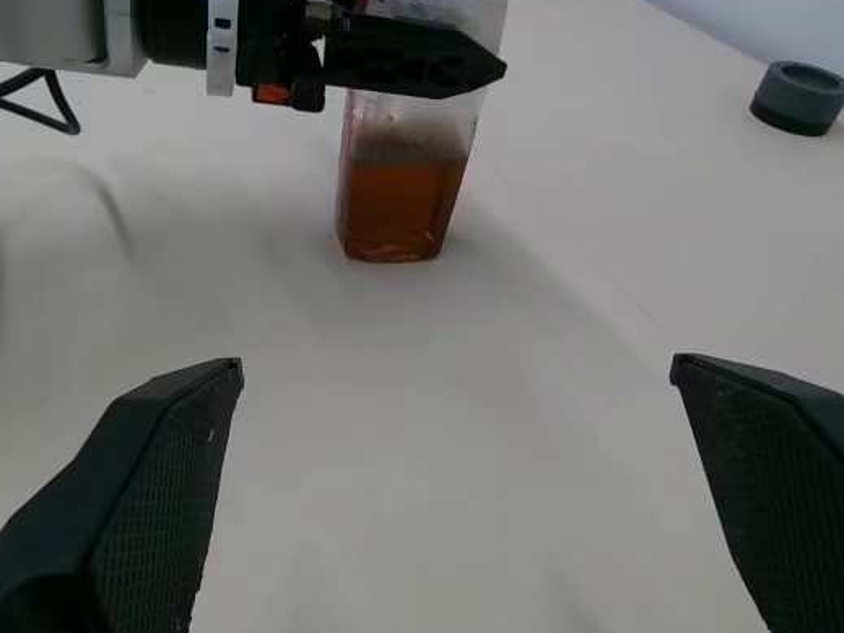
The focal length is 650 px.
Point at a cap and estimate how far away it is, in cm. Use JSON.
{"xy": [799, 98], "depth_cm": 45.4}
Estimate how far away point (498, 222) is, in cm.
32.5
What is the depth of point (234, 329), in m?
0.25
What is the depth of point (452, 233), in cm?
31.3
